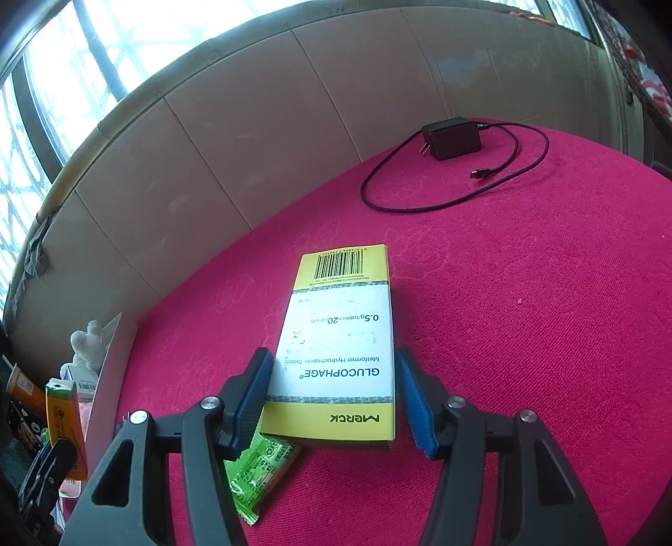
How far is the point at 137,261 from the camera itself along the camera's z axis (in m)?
0.323

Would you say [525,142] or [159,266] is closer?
[525,142]

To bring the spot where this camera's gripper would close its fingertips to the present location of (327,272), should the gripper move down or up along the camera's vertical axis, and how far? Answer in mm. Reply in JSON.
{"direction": "up", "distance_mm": 44}

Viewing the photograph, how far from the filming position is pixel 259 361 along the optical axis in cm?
10.5

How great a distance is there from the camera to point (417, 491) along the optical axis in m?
0.084

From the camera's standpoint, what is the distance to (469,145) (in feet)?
0.824

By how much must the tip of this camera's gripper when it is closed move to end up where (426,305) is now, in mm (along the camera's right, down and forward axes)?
(57, -24, 24)

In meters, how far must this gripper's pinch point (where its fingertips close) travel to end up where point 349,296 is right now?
0.032

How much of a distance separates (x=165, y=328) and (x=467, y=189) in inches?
15.50

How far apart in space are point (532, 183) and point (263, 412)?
0.274 metres

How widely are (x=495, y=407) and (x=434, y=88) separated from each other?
47.4 cm

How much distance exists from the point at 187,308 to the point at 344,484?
28.4cm

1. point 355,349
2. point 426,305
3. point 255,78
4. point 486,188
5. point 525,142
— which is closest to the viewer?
point 355,349

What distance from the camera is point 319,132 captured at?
326 millimetres

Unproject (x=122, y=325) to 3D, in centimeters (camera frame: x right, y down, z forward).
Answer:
(-32.2, 6.1, 29.5)

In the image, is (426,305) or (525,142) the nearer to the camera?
(426,305)

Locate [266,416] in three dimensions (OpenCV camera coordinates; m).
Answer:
(-0.028, 0.055, 0.096)

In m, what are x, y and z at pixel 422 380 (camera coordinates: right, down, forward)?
(0.034, 0.036, 0.089)

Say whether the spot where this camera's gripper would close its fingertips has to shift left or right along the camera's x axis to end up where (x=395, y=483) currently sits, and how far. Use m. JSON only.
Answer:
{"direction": "right", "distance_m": 0.027}

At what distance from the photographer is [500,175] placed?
0.671ft

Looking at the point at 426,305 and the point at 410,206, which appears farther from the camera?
the point at 410,206

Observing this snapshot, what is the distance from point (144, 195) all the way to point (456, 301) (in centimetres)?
39.6

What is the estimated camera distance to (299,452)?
118mm

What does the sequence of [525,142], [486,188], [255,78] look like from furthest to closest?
[255,78] → [525,142] → [486,188]

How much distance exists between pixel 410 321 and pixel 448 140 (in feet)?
0.776

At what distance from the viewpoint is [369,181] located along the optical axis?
0.310m

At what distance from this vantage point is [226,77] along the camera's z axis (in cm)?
23.9
